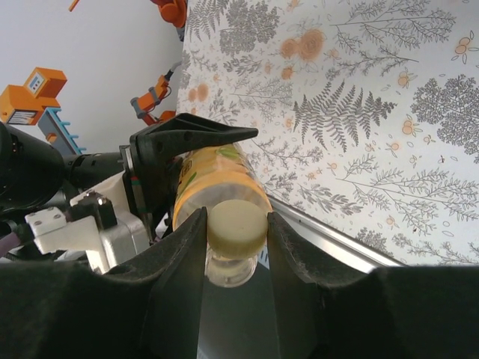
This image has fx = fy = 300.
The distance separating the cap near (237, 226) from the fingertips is 0.010 m.
